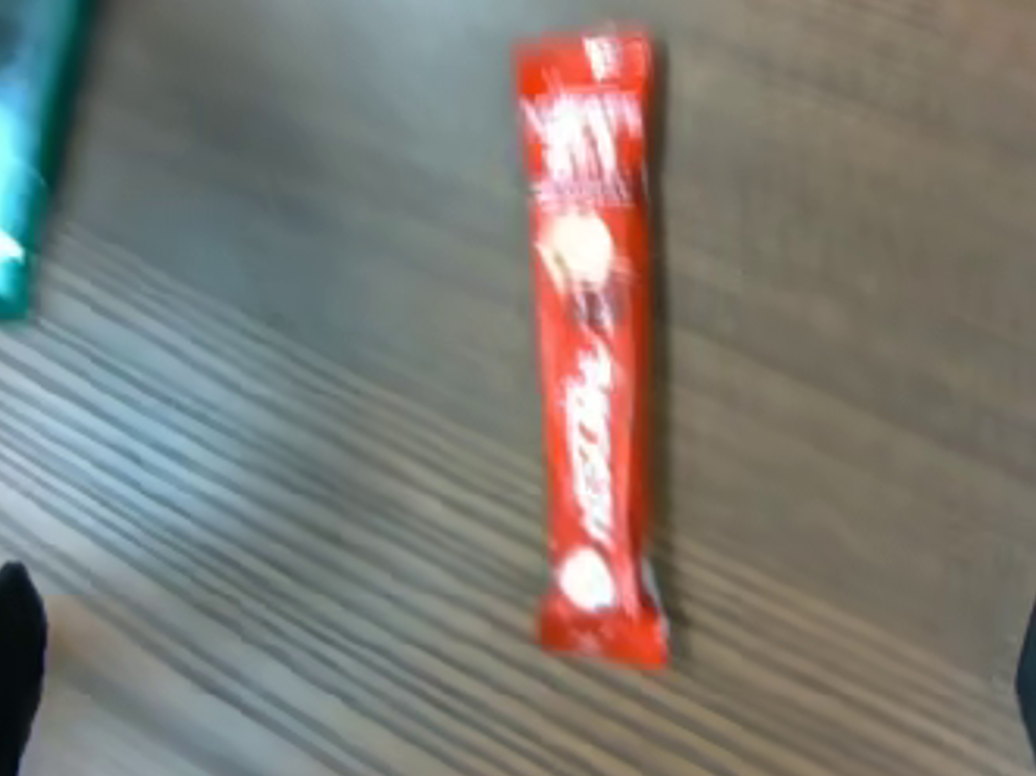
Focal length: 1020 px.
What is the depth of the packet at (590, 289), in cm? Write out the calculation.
Actual size ≈ 15.2 cm
Endpoints: (584, 36), (600, 655)
Size in pixels = √((600 - 584)² + (655 - 36)²) = 619 px
Depth = focal length · actual size / size in pixels = 1020 · 15.2 / 619 = 25.0 cm
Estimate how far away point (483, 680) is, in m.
0.28
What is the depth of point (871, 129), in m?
0.23
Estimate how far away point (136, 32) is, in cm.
29.3
